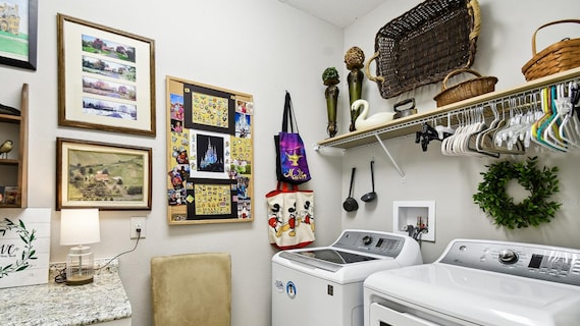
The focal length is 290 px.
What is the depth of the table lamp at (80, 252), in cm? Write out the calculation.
Edge pixels: (79, 208), (80, 284)
True size ≈ 34.0 cm
Apparent size = sqrt((80 - 79)^2 + (284 - 208)^2) = 76 px
Distance = focal length * true size / apparent size = 290 * 34.0 / 76 = 129.7 cm
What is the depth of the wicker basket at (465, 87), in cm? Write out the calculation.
Edge pixels: (433, 98), (497, 79)
True size ≈ 31.0 cm
Apparent size = sqrt((497 - 433)^2 + (98 - 79)^2) = 67 px
Distance = focal length * true size / apparent size = 290 * 31.0 / 67 = 134.2 cm
